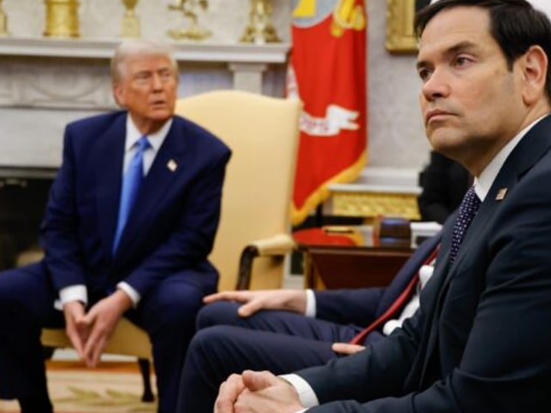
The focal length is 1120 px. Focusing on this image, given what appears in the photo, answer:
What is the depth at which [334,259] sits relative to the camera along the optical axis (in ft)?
11.2

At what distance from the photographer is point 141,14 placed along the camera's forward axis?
19.3 feet

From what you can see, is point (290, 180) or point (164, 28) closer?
point (290, 180)

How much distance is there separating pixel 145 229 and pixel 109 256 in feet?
0.49

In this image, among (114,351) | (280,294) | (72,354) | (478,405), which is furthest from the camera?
(72,354)

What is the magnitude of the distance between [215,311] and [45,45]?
317 cm

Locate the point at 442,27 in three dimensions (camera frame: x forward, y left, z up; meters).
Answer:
(1.75, -0.26, 0.28)

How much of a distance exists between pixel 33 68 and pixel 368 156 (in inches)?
71.4

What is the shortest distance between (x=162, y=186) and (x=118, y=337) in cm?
51

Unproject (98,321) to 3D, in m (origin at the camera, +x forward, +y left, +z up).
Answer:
(3.39, 0.53, -0.35)

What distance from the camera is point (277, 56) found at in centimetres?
567

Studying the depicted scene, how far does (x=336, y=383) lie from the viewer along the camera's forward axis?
190 cm

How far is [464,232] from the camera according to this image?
182cm

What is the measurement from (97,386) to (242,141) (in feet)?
3.92

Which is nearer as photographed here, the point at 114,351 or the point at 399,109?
the point at 114,351

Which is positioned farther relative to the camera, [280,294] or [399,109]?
[399,109]

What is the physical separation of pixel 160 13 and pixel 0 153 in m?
1.11

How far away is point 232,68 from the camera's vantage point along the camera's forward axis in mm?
5732

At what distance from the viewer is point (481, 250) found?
1576 mm

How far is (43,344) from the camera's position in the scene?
354 cm

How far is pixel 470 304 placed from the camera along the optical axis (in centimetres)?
160

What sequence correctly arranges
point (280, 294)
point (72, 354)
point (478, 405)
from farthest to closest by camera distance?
point (72, 354)
point (280, 294)
point (478, 405)

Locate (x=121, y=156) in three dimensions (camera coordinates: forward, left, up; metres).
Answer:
(3.70, 0.51, 0.16)
